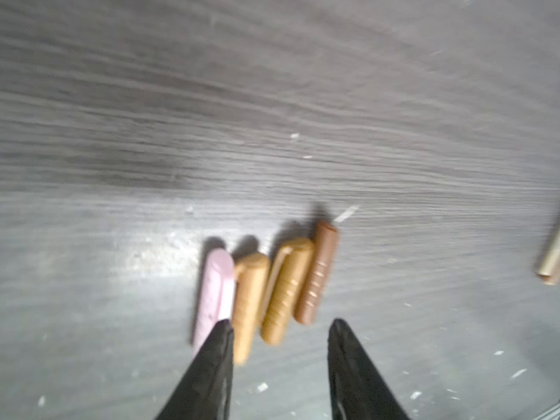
how far from the pen caps at (288, 294) are the gripper tips right now
Roughly is fine. about 56 mm
